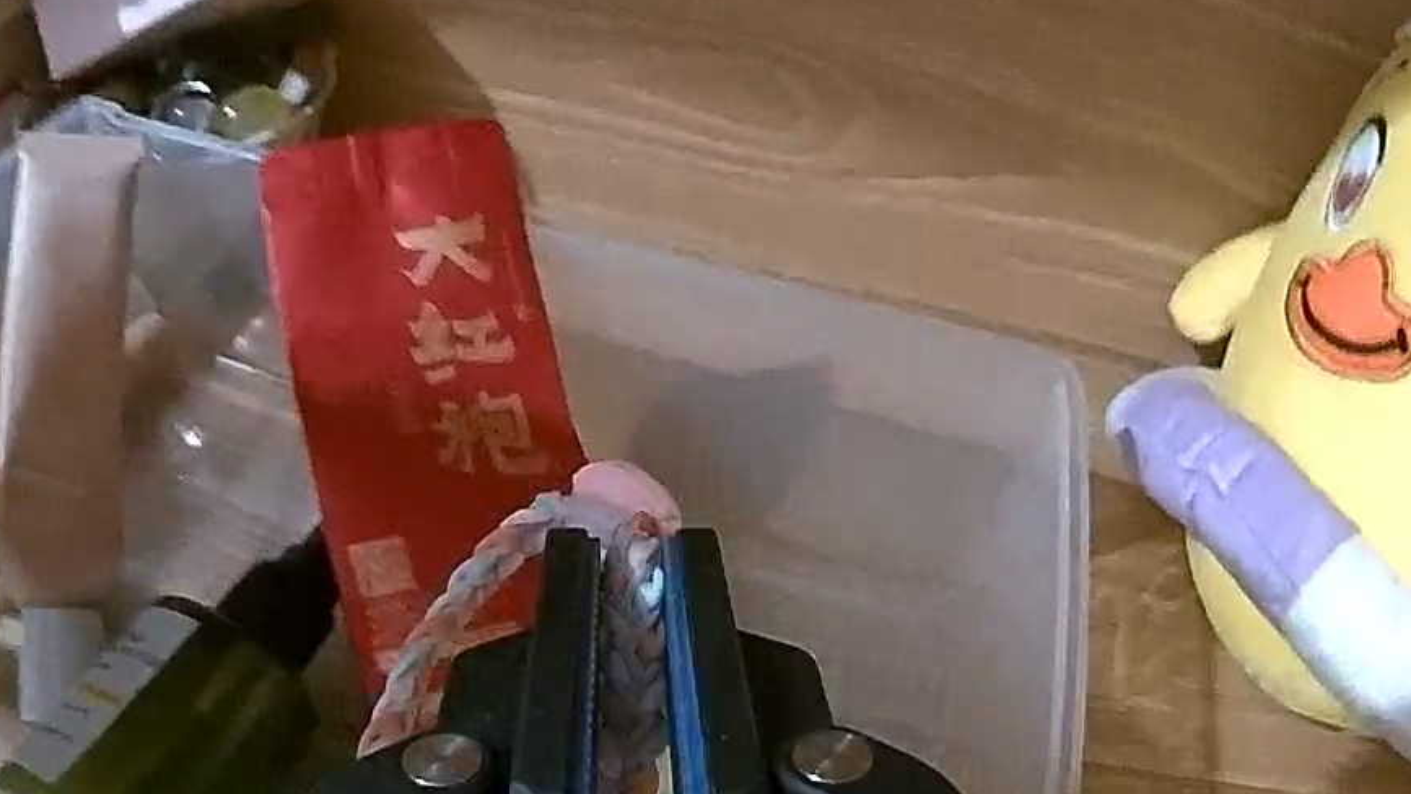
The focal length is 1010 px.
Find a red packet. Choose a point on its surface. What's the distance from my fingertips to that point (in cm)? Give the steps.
Where the fingertips would meet: pixel (623, 590), depth ≈ 12.9 cm
Red packet: pixel (402, 267), depth ≈ 20.6 cm
Forward = object depth - fingertip depth = 20.6 - 12.9 = 7.7 cm
Right of the fingertips ≈ -4.5 cm
Down from the fingertips ≈ -4.6 cm
Straight-line distance = sqrt(forward^2 + right^2 + down^2) = sqrt(7.7^2 + (-4.5)^2 + (-4.6)^2) = 10.0 cm
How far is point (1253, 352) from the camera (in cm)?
20.7
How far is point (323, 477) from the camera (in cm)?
18.9
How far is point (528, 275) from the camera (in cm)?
21.1
